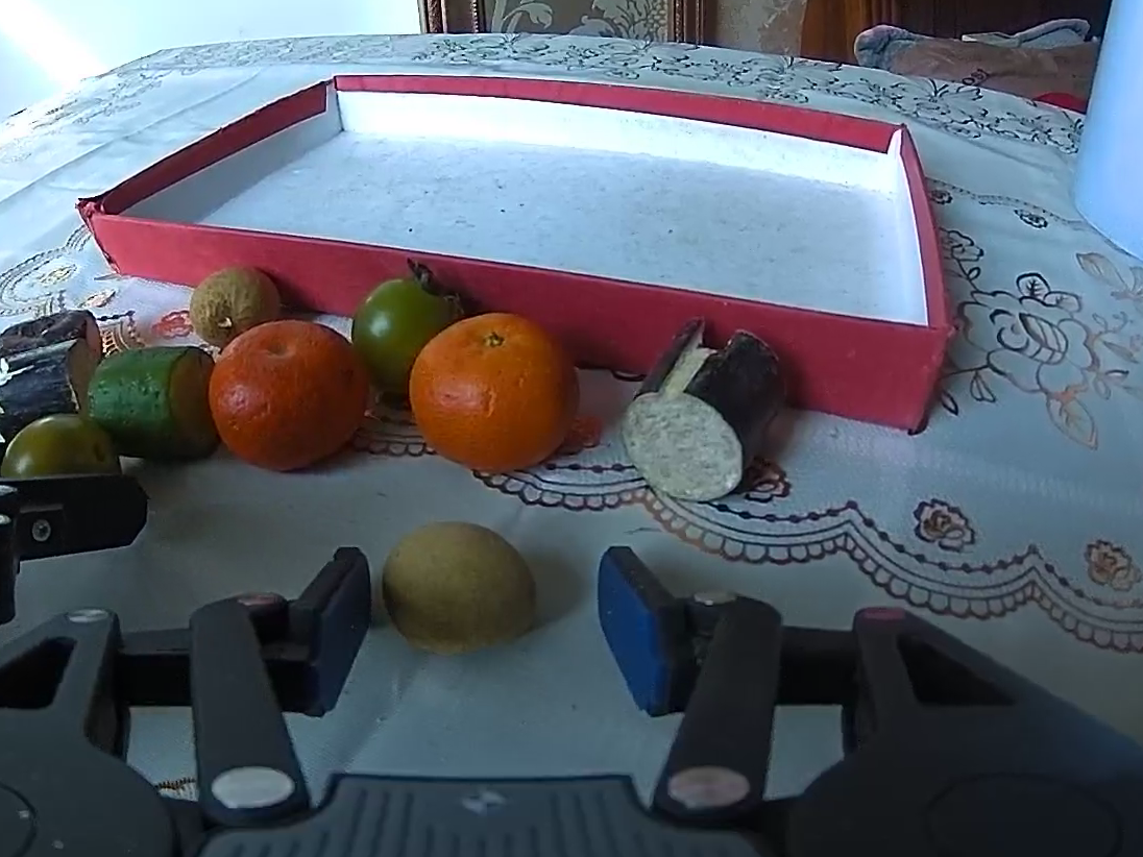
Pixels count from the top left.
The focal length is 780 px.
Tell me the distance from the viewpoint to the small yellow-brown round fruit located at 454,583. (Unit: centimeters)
14.8 centimeters
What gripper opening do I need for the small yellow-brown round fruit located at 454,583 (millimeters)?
30 millimeters
